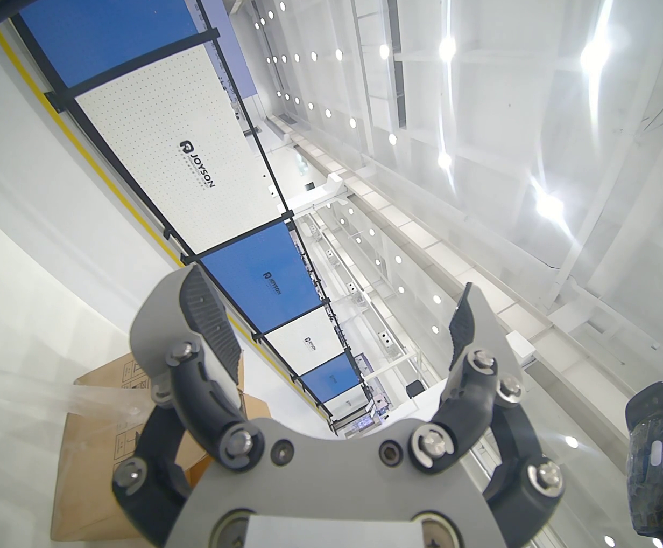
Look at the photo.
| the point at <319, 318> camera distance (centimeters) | 401 |
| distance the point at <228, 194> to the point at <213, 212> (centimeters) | 23 |
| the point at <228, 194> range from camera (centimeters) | 232 |
